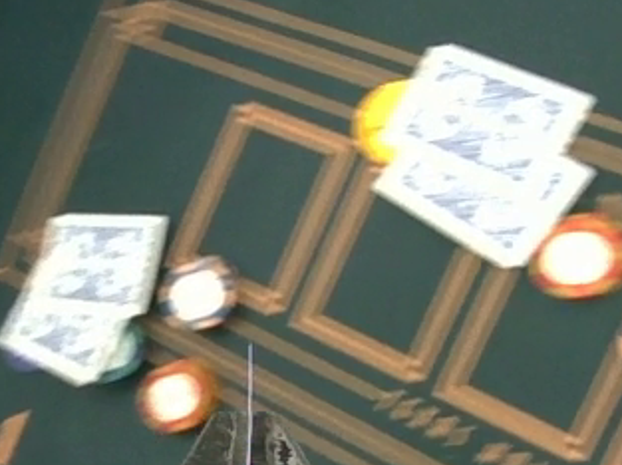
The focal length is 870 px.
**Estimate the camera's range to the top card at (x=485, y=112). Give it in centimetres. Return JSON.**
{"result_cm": 46.1}

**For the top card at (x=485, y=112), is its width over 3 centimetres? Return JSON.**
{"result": true}

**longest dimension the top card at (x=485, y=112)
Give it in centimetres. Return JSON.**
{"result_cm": 9.3}

